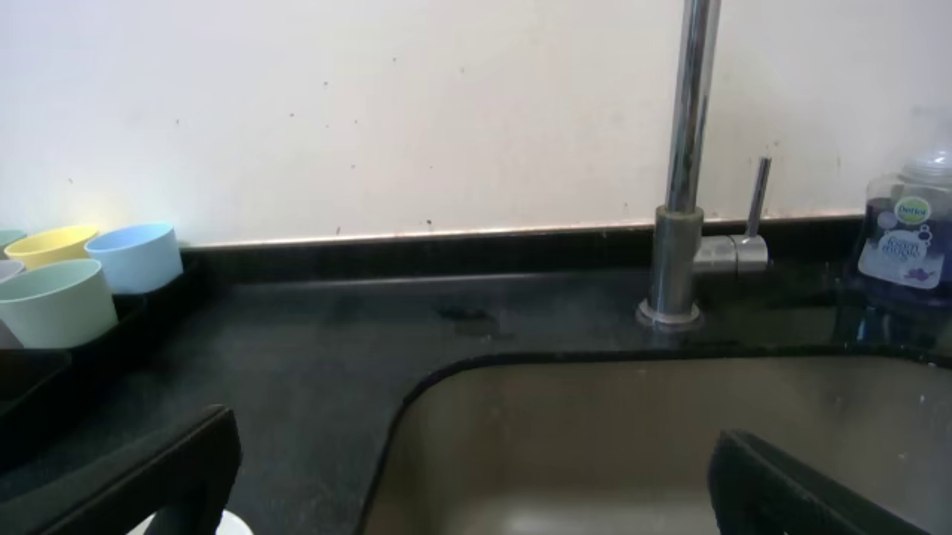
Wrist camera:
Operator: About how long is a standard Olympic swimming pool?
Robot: 50 metres
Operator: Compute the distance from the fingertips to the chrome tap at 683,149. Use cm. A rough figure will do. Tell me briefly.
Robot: 33cm from the fingertips.
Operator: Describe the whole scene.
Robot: A dark counter runs along a pale, speckled wall, with a sink set into it and a shiny metal tap behind the sink. Pastel cups sit in a black tray on the left, and a soap bottle with dark purple liquid stands on the right. Two dark gripper fingers reach in from the bottom of the view.
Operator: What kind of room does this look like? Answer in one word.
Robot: Kitchen
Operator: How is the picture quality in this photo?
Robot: The image is a little soft and hazy, with a bright wall and a much darker counter.
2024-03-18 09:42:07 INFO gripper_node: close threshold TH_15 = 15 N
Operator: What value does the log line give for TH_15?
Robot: 15 N
